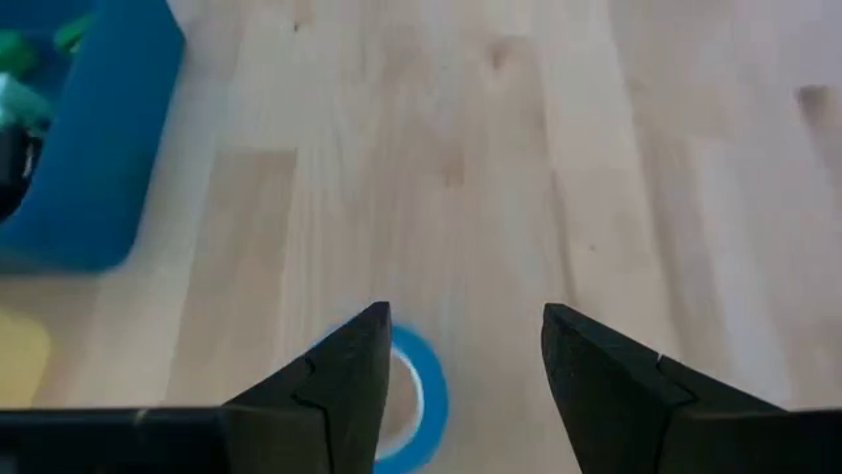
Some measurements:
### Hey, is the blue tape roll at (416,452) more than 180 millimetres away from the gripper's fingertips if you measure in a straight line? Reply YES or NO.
NO

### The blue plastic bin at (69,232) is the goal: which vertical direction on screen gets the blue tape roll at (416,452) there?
Up

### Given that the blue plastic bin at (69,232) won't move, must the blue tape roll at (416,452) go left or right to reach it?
Left

